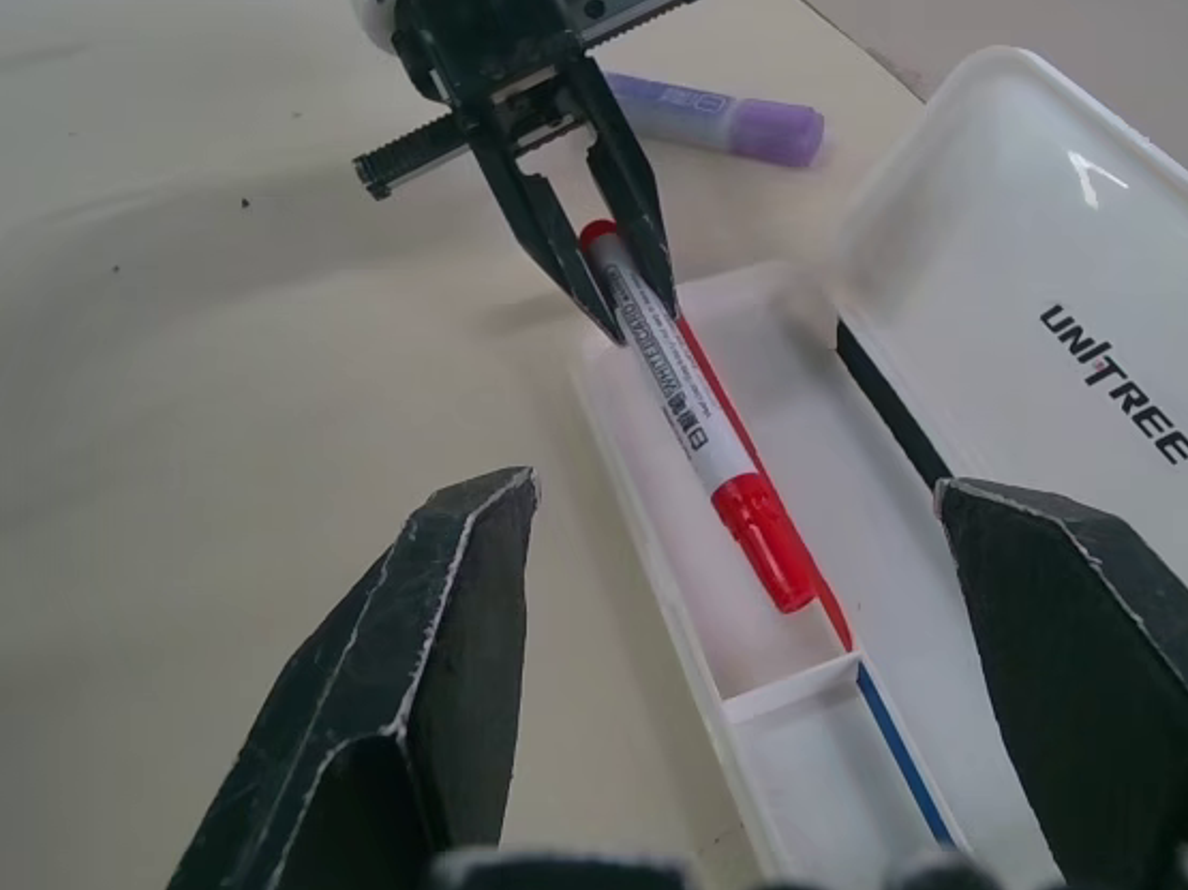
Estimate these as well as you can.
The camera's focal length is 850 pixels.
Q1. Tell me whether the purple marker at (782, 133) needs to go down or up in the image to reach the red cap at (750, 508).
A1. Down

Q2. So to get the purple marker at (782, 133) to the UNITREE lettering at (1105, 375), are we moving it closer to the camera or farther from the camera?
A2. Closer

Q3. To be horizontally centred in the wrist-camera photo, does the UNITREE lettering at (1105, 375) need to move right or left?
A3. Left

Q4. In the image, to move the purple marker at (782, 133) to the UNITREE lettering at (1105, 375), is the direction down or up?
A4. Down

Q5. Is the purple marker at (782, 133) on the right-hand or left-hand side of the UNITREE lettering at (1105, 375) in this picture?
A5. Left

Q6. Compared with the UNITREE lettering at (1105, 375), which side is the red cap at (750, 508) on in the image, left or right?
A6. Left

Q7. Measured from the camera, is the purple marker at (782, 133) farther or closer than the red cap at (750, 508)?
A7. Farther

